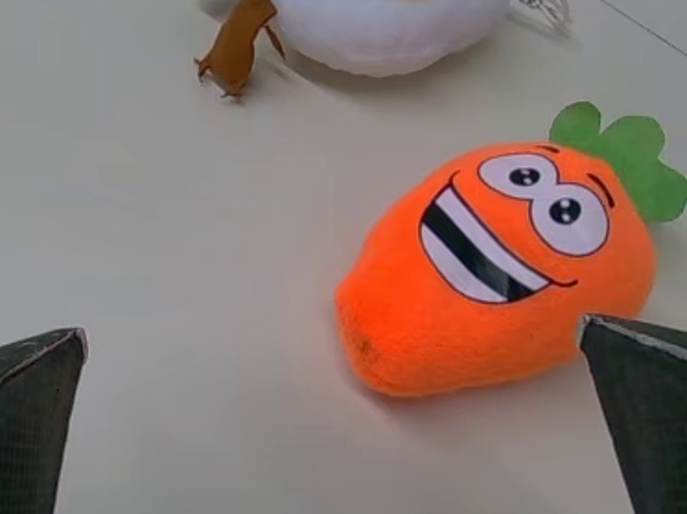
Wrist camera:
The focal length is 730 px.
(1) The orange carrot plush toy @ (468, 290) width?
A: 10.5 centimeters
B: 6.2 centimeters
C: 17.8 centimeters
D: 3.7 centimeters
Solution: B
